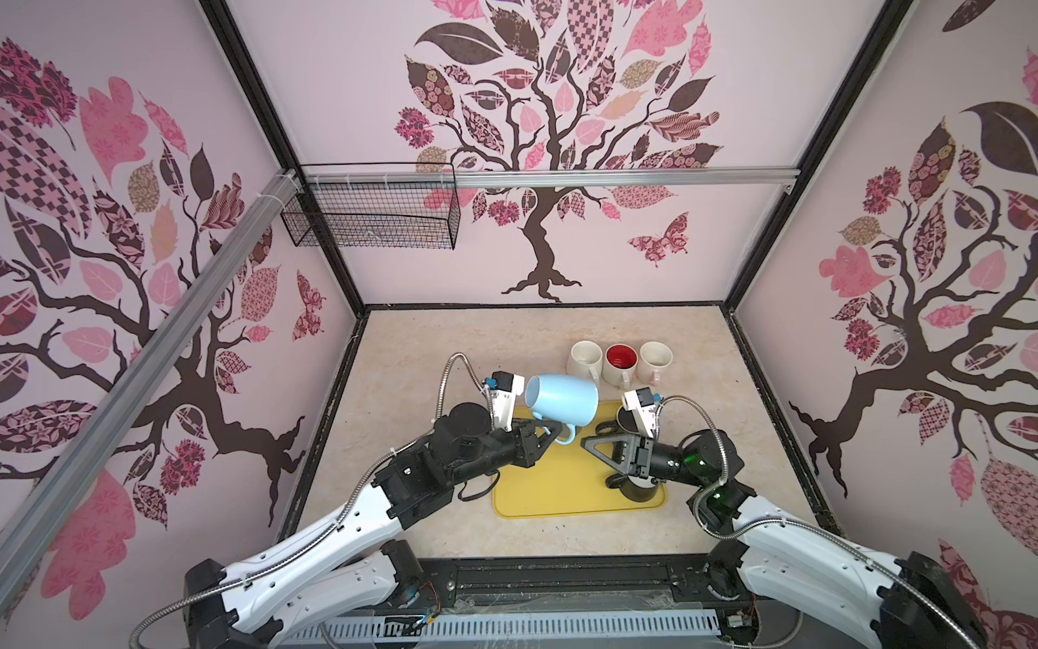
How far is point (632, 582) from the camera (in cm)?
76.5
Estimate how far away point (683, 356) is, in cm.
111.5
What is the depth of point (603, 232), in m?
1.10
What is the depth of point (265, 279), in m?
0.84
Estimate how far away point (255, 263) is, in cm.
81.0
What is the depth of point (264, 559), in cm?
42.9
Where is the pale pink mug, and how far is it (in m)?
(656, 357), 1.015 m
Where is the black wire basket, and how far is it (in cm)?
(344, 202), 96.1 cm
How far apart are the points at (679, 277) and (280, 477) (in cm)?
119.0
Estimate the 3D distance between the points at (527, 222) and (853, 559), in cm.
93.0
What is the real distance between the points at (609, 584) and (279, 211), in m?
1.02
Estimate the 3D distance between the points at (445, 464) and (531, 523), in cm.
40.8
